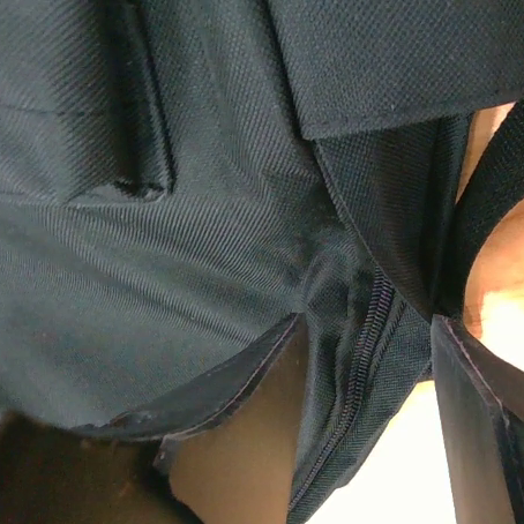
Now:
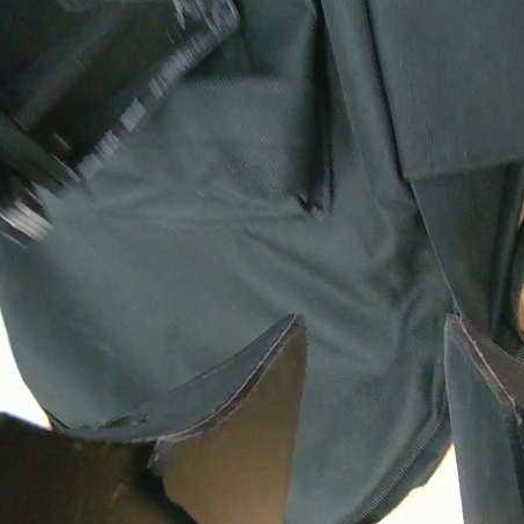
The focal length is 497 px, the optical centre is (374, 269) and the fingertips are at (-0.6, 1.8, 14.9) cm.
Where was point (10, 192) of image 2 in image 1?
out of view
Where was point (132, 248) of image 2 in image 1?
out of view
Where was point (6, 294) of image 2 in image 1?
out of view
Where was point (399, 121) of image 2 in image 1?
[294, 60]
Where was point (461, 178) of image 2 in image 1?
[384, 136]
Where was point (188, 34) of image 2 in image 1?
out of view
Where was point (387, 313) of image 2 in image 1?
[282, 290]
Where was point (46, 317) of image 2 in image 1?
out of view
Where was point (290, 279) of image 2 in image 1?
[148, 259]
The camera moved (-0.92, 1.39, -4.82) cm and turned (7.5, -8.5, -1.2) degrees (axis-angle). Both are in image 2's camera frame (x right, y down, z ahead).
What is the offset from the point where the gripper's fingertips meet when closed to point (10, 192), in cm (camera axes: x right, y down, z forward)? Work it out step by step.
Match in image 1: out of view, so can't triangulate
Depth: about 13.8 cm
Right of the camera = (x - centre x) * depth / focal length = (10 - 374) * 13.8 / 497 = -10.1 cm
Down from the camera = (y - centre y) * depth / focal length = (192 - 269) * 13.8 / 497 = -2.1 cm
Offset = (right, down, depth) - fingertips = (-10.1, -2.1, 13.8) - (-0.6, 1.8, 14.9) = (-9.5, -3.9, -1.1) cm
If I closed now, would that point be between the fingertips? no
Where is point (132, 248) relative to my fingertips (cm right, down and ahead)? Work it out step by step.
Match in image 1: out of view, so can't triangulate
Depth: about 24.7 cm
Right of the camera = (x - centre x) * depth / focal length = (132 - 374) * 24.7 / 497 = -12.0 cm
Down from the camera = (y - centre y) * depth / focal length = (248 - 269) * 24.7 / 497 = -1.0 cm
Offset = (right, down, depth) - fingertips = (-12.0, -1.0, 24.7) - (-0.6, 1.8, 14.9) = (-11.4, -2.8, 9.8) cm
If I closed now, would that point be between the fingertips? no
